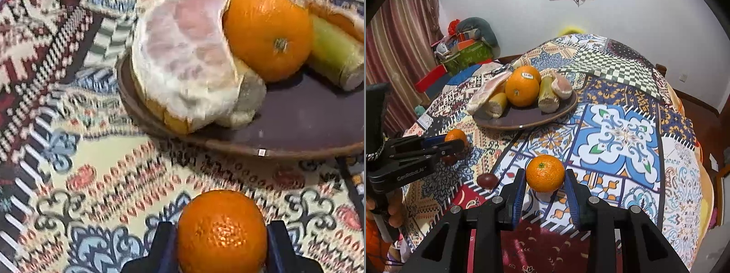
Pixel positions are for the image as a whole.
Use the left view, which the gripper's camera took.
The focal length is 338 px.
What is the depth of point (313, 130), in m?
0.19
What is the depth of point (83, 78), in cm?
20.6
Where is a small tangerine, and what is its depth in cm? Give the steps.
Location: (222, 238)
Edge pixels: (177, 241), (267, 241)
Size in pixels = 267 - 177 = 90 px
Actual size ≈ 3.1 cm
Depth = focal length · actual size / size in pixels = 338 · 3.1 / 90 = 11.6 cm
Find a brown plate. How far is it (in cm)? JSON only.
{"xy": [331, 117], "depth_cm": 20.4}
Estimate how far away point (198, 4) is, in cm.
18.4
